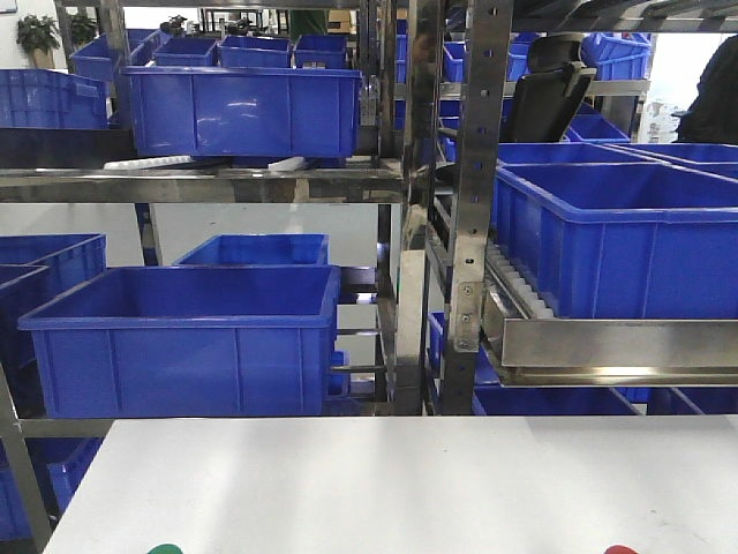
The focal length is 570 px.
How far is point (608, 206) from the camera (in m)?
1.18
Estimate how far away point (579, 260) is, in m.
0.75
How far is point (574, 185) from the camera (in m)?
1.17
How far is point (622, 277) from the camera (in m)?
0.76
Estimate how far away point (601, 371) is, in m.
0.82
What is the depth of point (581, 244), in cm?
74.6
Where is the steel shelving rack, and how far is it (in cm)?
(518, 350), 77.0 cm
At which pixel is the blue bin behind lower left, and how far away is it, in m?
(250, 248), 1.612 m
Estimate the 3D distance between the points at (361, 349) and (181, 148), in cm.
130.7
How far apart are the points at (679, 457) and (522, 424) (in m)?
0.21
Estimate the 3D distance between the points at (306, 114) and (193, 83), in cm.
23.3
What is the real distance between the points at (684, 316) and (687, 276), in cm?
5.8
